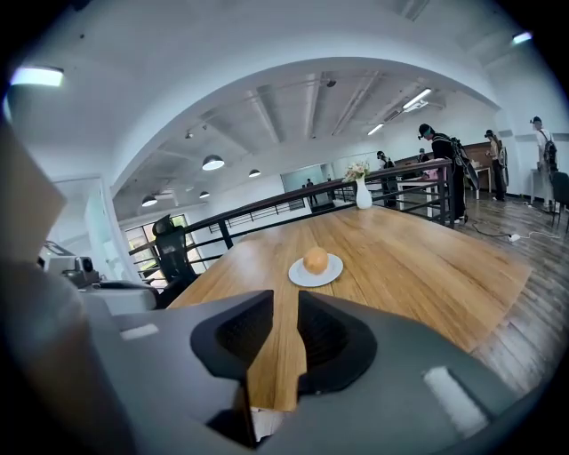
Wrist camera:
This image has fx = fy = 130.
Input: In this image, which is closer: the plate at <297, 276> or the point at <260, 278>?
Output: The plate at <297, 276>
Input: In this image, which is closer: the food at <315, 259> or the white vase at <364, 196>?
Output: The food
Input: In this image, which is closer: the point at <198, 155> or the point at <272, 156>?
Output: The point at <198, 155>
Input: In this image, which is closer: the point at <184, 192> or the point at <194, 143>?
Output: The point at <194, 143>
